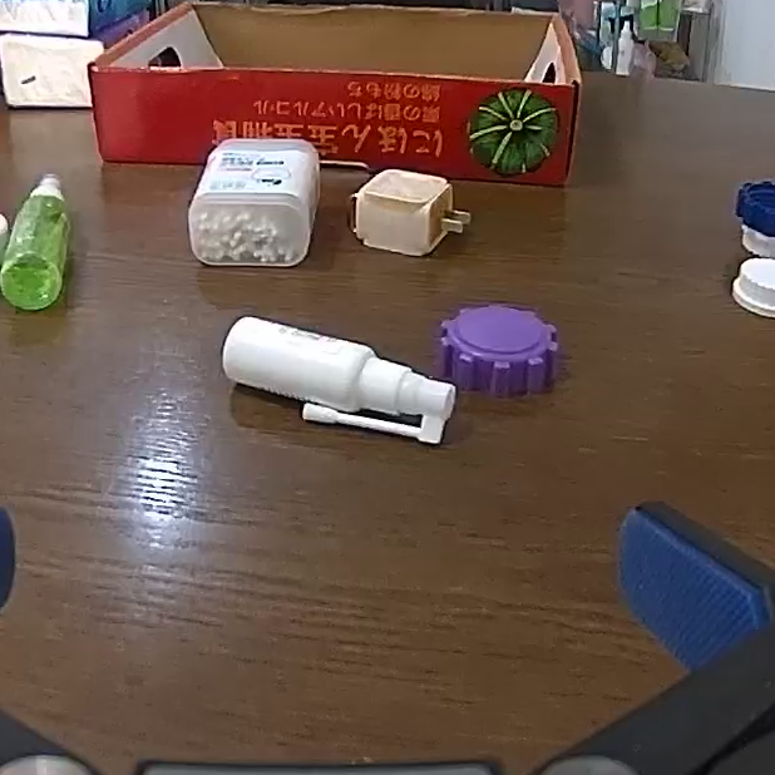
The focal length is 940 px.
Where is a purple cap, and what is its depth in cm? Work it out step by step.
Position in the image: (498, 351)
Opposite edges: (441, 347), (560, 354)
Size in the image = √((560 - 441)² + (354 - 347)²) = 119 px
Actual size ≈ 5.1 cm
Distance = focal length × actual size / size in the image = 940 × 5.1 / 119 = 40.3 cm
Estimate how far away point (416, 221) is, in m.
0.494
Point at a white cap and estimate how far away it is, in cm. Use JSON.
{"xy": [770, 286], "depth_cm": 43.9}
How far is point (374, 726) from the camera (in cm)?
24.6
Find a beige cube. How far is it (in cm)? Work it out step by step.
Position in the image: (403, 213)
Opposite edges: (353, 204), (465, 223)
Size in the image = √((465 - 353)² + (223 - 204)²) = 114 px
Actual size ≈ 6.1 cm
Distance = focal length × actual size / size in the image = 940 × 6.1 / 114 = 50.3 cm
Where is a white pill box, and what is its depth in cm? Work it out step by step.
Position in the image: (256, 205)
Opposite edges: (191, 202), (317, 202)
Size in the image = 317 - 191 = 126 px
Actual size ≈ 6.6 cm
Distance = focal length × actual size / size in the image = 940 × 6.6 / 126 = 49.2 cm
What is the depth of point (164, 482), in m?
0.343
